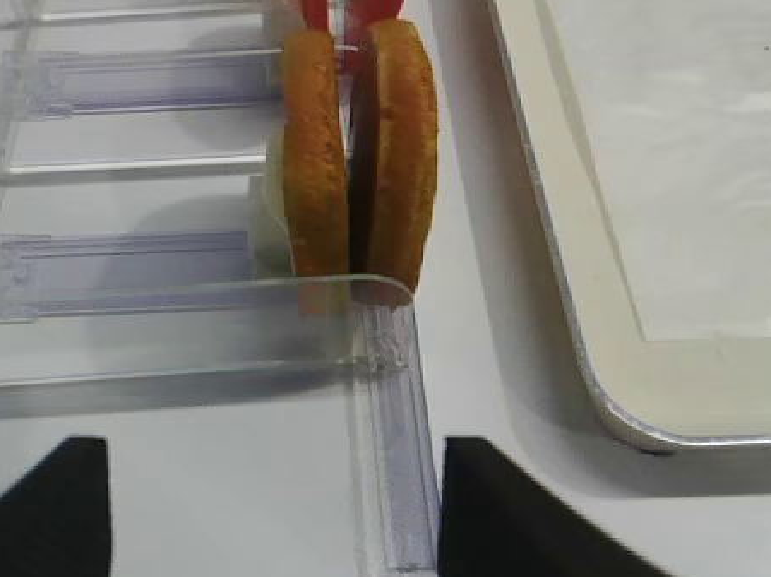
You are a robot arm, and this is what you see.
How far must I push the gripper forward so the fingertips line up with the bun halves at (358, 144) (inches)? Leave out the unit. 7.0
How far to the left or right of where the gripper is pointing is the bun halves at (358, 144) (inches)? right: 1.2
From the gripper's perspective, how far above or below its aim is the bun halves at (358, 144) (inches)? up: 0.7
